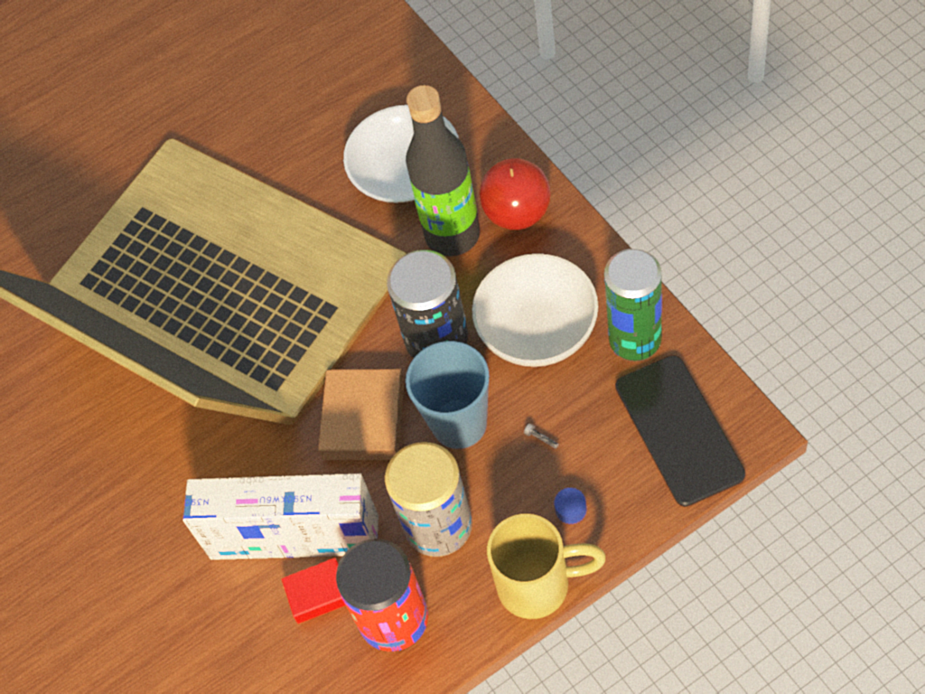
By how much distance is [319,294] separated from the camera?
63.89 inches

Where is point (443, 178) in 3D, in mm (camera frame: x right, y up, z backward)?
(-19, 164, -1518)

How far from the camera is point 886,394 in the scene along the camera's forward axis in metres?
2.471

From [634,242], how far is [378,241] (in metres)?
1.083

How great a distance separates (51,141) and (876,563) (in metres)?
1.347

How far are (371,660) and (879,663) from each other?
1.092 m

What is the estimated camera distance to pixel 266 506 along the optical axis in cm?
141.6

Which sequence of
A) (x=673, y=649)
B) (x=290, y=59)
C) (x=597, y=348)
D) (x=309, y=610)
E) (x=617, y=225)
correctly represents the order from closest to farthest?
(x=309, y=610), (x=597, y=348), (x=290, y=59), (x=673, y=649), (x=617, y=225)

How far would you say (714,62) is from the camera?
9.246ft

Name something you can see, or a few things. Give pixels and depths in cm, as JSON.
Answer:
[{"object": "can", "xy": [382, 595], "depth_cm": 134.1}, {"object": "laptop", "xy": [216, 287], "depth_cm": 164.0}]

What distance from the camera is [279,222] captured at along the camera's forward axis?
5.483 feet

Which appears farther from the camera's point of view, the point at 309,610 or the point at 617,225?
the point at 617,225

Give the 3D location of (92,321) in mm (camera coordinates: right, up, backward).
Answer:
(-362, 25, -1528)

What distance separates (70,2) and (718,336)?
1.187 m

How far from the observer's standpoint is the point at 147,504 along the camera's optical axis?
154.3 cm

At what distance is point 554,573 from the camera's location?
4.496ft

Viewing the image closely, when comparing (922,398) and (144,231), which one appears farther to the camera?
(922,398)

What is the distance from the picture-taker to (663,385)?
1.532 m
